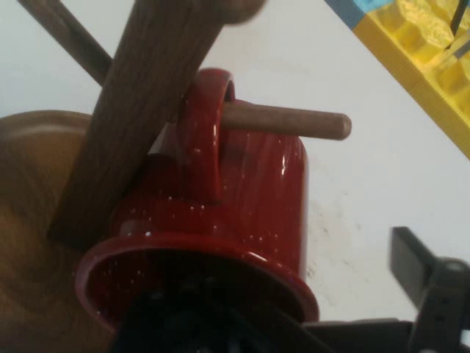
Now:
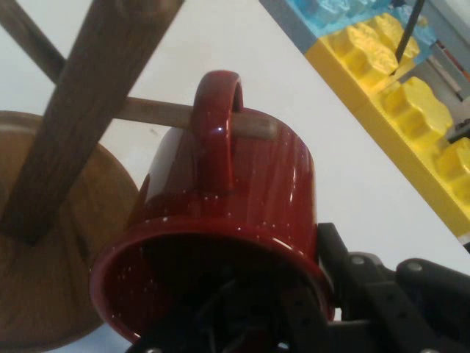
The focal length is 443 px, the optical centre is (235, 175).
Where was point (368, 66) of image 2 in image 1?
[421, 40]
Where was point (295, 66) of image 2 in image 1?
[348, 45]
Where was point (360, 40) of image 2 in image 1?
[412, 13]
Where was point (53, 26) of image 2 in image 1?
[96, 17]
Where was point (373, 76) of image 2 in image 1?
[427, 51]
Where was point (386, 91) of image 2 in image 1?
[442, 67]
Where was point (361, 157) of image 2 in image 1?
[424, 141]
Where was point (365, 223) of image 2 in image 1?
[431, 214]
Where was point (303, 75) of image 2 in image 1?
[357, 55]
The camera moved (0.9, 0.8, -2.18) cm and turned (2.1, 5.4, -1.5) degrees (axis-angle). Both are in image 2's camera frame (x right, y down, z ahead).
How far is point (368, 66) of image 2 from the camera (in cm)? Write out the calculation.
Same point in image 1: (421, 40)
Lens distortion: small
With the camera's turn undone = (421, 40) rotated by (-2.1, -5.4, 1.5) degrees = (375, 66)
Parallax in x = 375 - 368 = 7 px, too small to triangulate
Depth by eye ≈ 111.6 cm
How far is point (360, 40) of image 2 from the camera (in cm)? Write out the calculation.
Same point in image 1: (412, 13)
Lens distortion: small
With the camera's turn undone = (412, 13) rotated by (-2.1, -5.4, 1.5) degrees = (367, 40)
Parallax in x = 367 - 360 = 7 px, too small to triangulate
Depth by eye ≈ 115.2 cm
